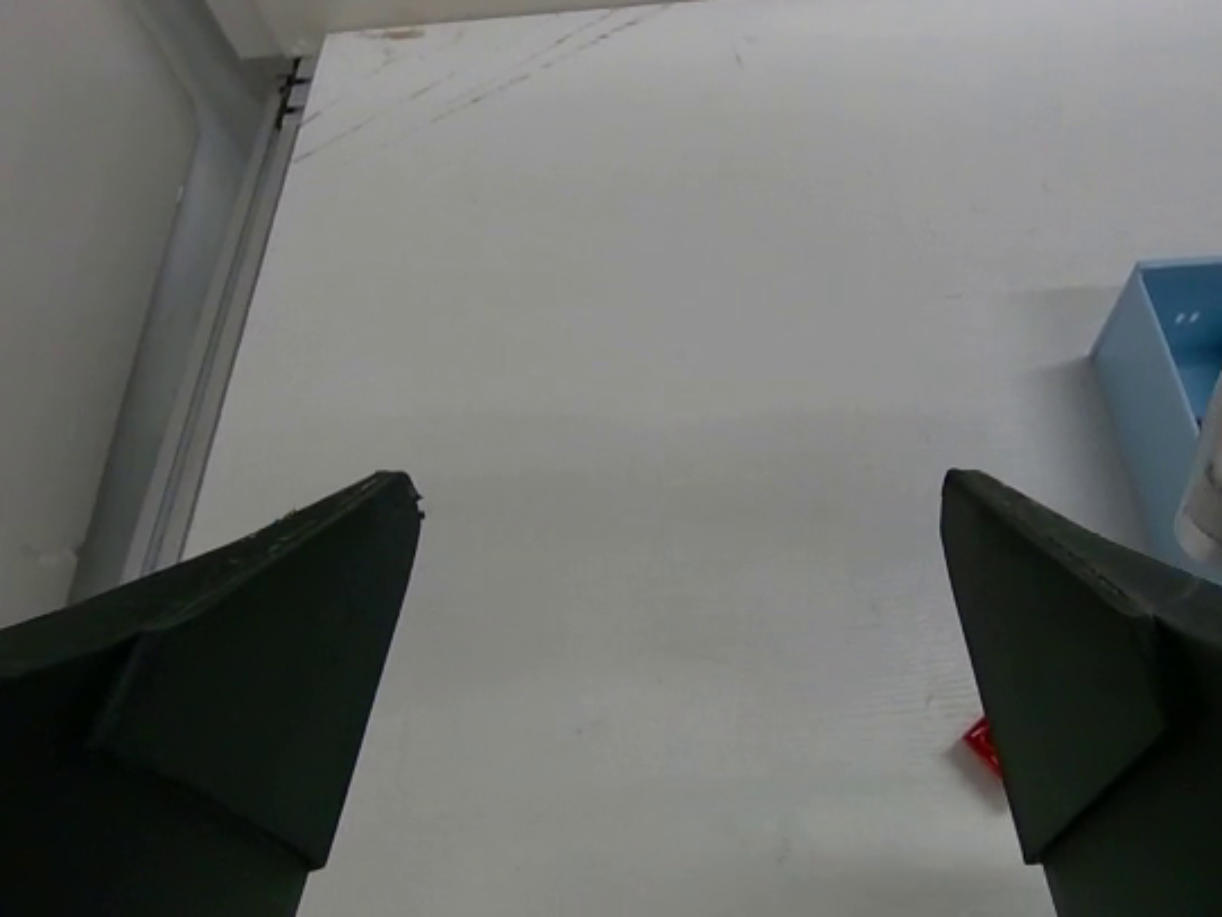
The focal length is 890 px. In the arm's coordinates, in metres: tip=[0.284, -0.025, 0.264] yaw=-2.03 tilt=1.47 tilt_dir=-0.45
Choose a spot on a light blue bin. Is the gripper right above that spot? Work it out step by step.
Light blue bin: at (1164, 369)
Spot straight below the gripper: (733, 770)
Gap right in the picture ≈ 0.188 m
Gap up in the picture ≈ 0.142 m
Picture right, in the arm's axes = (cos(yaw), sin(yaw)) = (cos(-2.03), sin(-2.03)) = (-0.443, -0.896)
Picture up, in the arm's axes = (-sin(yaw), cos(yaw)) = (0.896, -0.443)
Move = gap right · picture right + gap up · picture up = 0.188 · (-0.443, -0.896) + 0.142 · (0.896, -0.443) = (0.044, -0.231) m
New position = tip + move = (0.284, -0.025) + (0.044, -0.231) = (0.328, -0.256) m
Length of the move = √(0.044² + (-0.231)²) = 0.235 m
Lined up (within 0.02 m)? 0.235 ≥ 0.02, so no
